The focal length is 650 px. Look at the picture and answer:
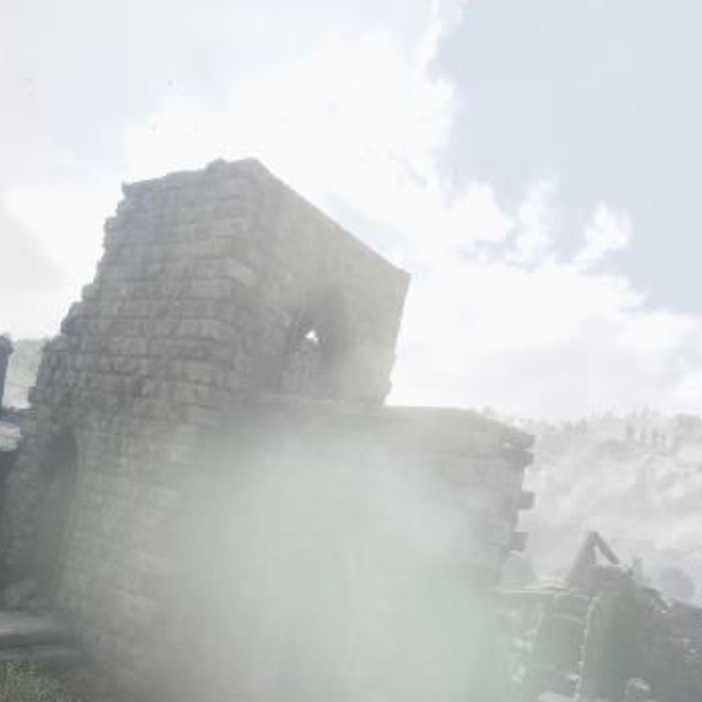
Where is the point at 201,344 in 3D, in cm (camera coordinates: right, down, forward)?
(-285, -3, 1297)

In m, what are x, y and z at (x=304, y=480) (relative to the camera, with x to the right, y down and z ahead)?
(-0.84, 2.45, 11.90)

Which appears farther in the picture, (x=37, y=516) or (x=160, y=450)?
(x=37, y=516)

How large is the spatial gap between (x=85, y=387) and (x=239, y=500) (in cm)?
478

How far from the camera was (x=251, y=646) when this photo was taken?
11468 mm

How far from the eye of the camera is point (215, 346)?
42.3 feet

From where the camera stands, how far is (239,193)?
44.4ft

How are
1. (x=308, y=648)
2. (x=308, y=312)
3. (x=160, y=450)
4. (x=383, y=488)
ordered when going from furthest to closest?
(x=308, y=312) > (x=308, y=648) > (x=160, y=450) > (x=383, y=488)

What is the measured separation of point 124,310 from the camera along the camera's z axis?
48.8 ft

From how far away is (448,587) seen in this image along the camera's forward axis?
9631 millimetres

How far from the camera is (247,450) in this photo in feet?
42.6

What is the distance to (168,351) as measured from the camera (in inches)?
532

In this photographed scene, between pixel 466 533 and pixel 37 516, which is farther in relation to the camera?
pixel 37 516

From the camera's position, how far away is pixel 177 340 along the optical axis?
1346 centimetres

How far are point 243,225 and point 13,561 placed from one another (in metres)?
9.11

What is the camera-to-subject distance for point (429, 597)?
31.6ft

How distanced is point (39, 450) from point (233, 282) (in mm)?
6294

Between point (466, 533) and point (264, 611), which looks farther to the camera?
point (264, 611)

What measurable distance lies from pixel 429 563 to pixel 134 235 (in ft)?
33.1

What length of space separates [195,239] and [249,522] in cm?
591

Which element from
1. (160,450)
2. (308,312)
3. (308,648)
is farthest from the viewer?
(308,312)

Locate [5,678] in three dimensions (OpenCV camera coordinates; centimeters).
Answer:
(-589, 565, 1099)

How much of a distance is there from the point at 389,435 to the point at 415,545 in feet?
6.40
